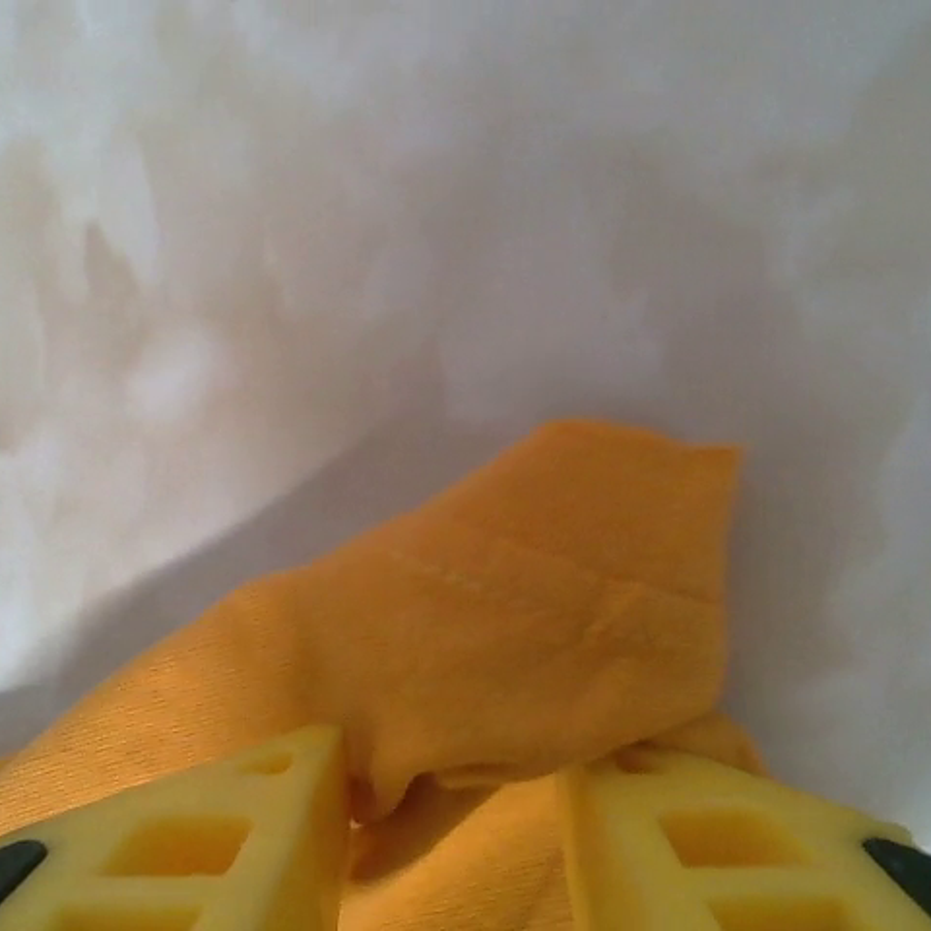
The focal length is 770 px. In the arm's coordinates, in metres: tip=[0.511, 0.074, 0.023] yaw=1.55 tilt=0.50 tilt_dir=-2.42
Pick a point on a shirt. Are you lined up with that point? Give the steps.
Shirt: pixel (569, 582)
Where the gripper would land: (457, 761)
Gap right in the image ≈ 0.014 m
Gap up in the image ≈ 0.023 m
Image right, in the arm's axes = (cos(yaw), sin(yaw)) = (cos(1.55), sin(1.55)) = (0.021, 1.000)
Image up, in the arm's axes = (-sin(yaw), cos(yaw)) = (-1.000, 0.021)
Move = gap right × image right + gap up × image up = 0.014 × (0.021, 1.000) + 0.023 × (-1.000, 0.021) = (-0.023, 0.014) m
Target = tip + move = (0.511, 0.074) + (-0.023, 0.014) = (0.488, 0.088) m
Length of the move = √((-0.023)² + 0.014²) = 0.027 m
Lined up (within 0.02 m)? 0.027 ≥ 0.02, so no
